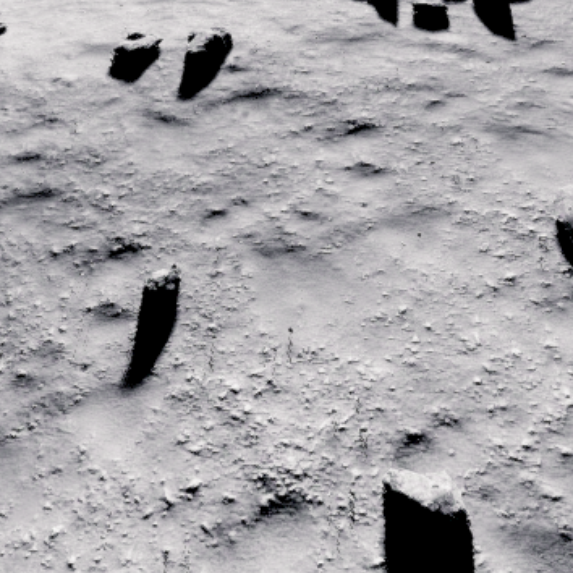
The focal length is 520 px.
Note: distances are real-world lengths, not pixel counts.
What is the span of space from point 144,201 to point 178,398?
342 centimetres

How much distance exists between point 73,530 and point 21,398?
179 cm

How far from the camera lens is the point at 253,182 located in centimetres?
778

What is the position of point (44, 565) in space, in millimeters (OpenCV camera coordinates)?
(-2202, 2506, 4803)

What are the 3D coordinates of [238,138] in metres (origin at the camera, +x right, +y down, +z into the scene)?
(-0.81, -2.50, 8.48)

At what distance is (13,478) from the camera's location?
5.39m

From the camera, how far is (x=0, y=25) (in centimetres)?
1284

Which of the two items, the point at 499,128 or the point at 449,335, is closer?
the point at 449,335

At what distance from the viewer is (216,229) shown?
7287 millimetres

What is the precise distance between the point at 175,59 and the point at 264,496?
894 cm

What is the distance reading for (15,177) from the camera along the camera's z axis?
852cm

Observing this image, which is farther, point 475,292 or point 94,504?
point 475,292

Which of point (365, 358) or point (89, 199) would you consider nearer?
point (365, 358)

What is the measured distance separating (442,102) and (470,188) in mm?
2176

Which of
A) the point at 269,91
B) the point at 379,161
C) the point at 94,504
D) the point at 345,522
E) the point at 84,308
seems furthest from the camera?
the point at 269,91

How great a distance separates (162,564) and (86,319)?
124 inches

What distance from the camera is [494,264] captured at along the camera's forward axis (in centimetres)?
638

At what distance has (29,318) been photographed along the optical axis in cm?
675

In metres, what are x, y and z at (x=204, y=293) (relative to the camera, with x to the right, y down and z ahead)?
(-1.06, 0.07, 6.61)

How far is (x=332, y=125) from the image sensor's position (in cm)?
847

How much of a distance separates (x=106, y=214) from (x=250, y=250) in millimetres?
2465

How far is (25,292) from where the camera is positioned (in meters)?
7.02

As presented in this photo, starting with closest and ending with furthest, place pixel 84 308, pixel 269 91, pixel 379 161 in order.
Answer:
pixel 84 308 → pixel 379 161 → pixel 269 91
